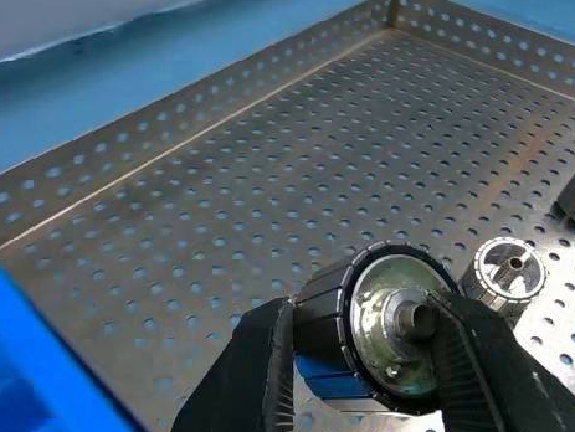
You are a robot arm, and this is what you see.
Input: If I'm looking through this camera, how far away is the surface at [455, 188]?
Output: Somewhere near 12.5 inches.
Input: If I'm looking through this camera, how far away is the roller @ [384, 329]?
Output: Somewhere near 3.6 inches.
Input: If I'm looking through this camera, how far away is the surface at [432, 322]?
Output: Somewhere near 3.5 inches.
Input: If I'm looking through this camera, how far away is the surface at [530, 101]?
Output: Somewhere near 15.6 inches.
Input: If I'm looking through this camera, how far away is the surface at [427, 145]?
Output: Somewhere near 13.8 inches.
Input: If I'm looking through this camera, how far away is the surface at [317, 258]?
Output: Somewhere near 10.9 inches.
